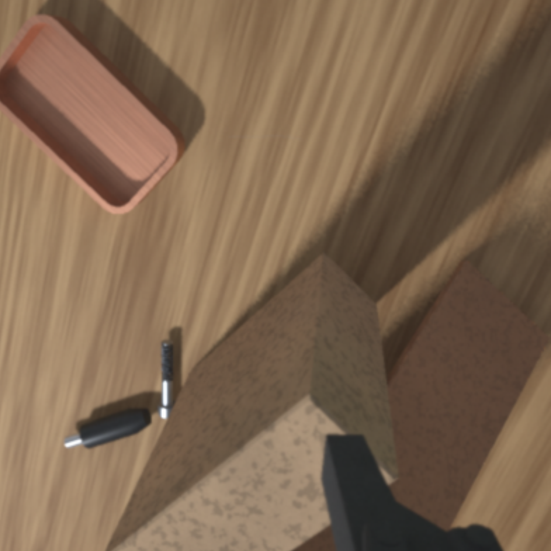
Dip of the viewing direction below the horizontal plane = 69°
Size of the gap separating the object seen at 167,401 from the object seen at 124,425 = 0.5 centimeters
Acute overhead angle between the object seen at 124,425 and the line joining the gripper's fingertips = 27°
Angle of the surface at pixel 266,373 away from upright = 0°
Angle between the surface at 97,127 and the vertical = 90°
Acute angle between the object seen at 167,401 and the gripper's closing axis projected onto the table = 90°
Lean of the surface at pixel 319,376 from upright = 0°
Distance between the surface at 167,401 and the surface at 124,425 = 2.1 centimeters
